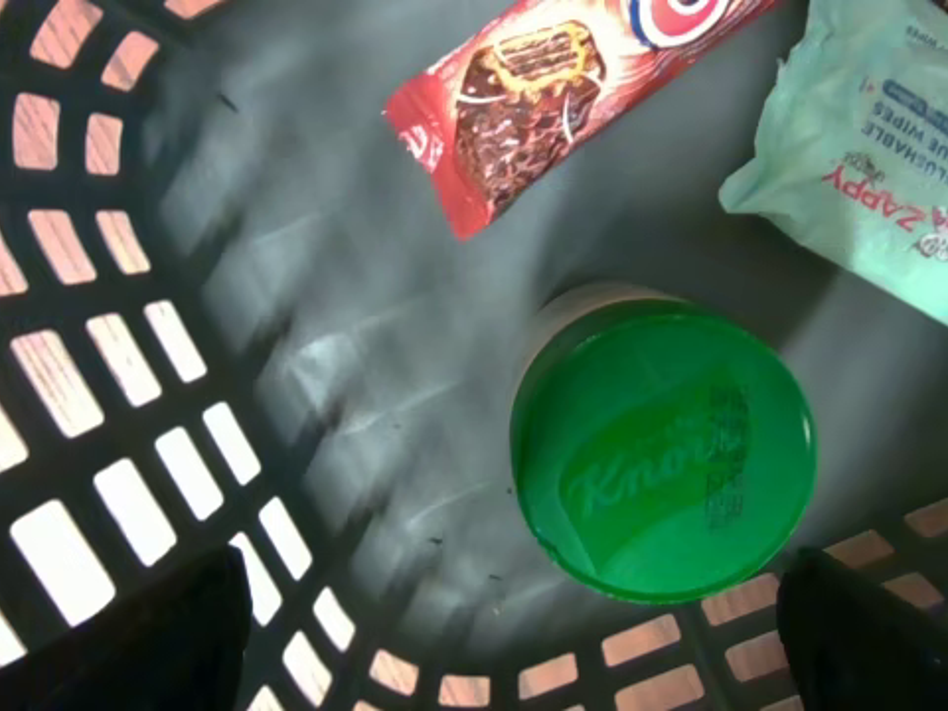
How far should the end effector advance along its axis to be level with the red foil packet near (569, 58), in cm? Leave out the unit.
13.2
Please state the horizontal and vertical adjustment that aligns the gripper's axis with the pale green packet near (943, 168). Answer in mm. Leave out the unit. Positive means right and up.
126, 40
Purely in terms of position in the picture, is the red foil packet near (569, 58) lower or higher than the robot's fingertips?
Higher
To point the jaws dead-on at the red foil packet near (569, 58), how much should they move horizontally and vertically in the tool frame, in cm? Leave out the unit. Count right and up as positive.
1.8, 6.8
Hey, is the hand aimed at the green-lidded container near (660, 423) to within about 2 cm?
Nope
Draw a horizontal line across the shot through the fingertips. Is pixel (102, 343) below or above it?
Above
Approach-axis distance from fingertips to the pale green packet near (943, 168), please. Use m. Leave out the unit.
0.119
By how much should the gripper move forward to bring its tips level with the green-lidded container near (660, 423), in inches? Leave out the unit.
1.8
